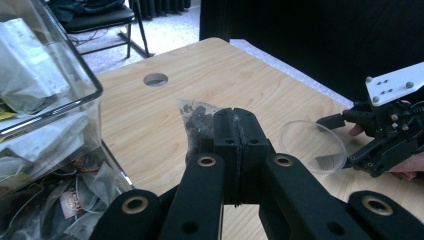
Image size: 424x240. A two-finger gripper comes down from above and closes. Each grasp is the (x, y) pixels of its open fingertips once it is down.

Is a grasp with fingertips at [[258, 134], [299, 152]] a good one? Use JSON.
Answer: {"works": true}

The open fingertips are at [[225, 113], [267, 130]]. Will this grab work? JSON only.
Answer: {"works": false, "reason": "misses"}

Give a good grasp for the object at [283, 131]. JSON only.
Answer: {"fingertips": [[265, 140], [288, 152]]}

